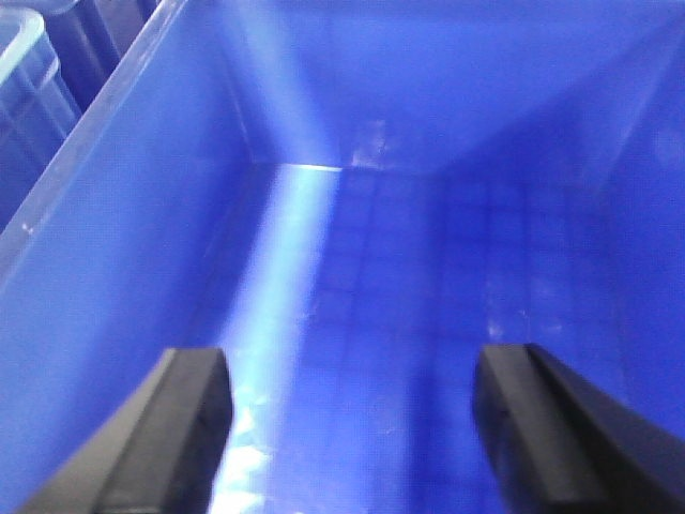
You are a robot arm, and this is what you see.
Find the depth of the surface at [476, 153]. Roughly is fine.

roughly 43 cm

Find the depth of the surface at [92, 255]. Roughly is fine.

roughly 28 cm

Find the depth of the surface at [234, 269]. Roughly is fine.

roughly 42 cm

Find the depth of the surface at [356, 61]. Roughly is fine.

roughly 39 cm

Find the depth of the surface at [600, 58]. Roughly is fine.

roughly 35 cm

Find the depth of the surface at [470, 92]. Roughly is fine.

roughly 39 cm

